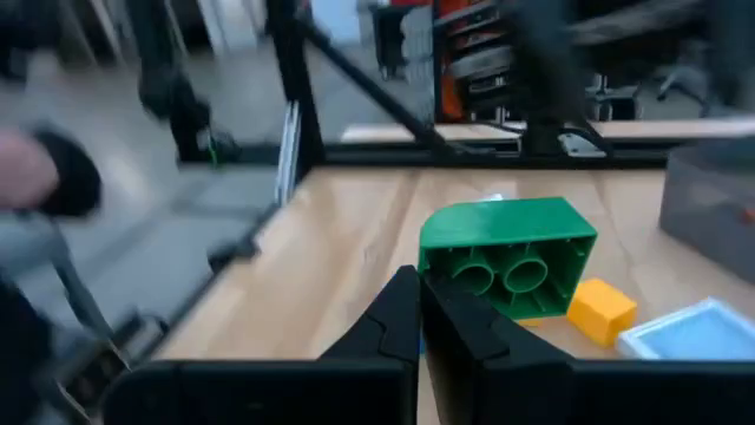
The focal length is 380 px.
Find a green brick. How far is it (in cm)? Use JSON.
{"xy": [507, 266], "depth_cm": 10.2}
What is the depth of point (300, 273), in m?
0.417
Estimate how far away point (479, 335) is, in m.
0.065
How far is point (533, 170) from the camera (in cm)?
55.1
